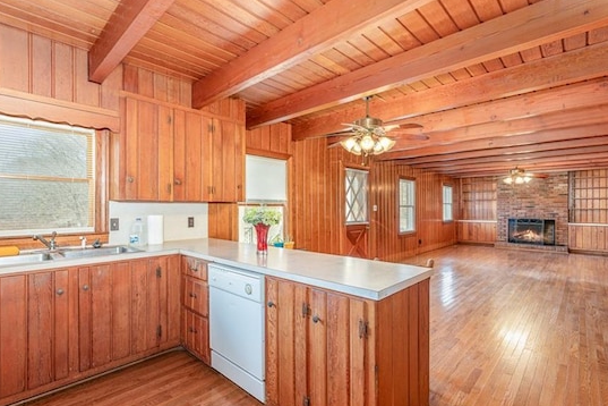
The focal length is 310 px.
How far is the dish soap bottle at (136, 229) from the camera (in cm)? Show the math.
Edge pixels: (136, 217), (136, 246)
True size ~ 29.8 cm
Apparent size = 246 - 217 = 29 px
Depth = focal length * true size / apparent size = 310 * 29.8 / 29 = 318.6 cm
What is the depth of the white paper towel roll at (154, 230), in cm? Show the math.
Edge pixels: (155, 214), (155, 245)
True size ~ 31.5 cm
Apparent size = 245 - 214 = 31 px
Depth = focal length * true size / apparent size = 310 * 31.5 / 31 = 315.0 cm
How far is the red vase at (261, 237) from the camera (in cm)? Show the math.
Edge pixels: (262, 222), (259, 252)
True size ~ 24.5 cm
Apparent size = sqrt((262 - 259)**2 + (252 - 222)**2) = 30 px
Depth = focal length * true size / apparent size = 310 * 24.5 / 30 = 253.2 cm
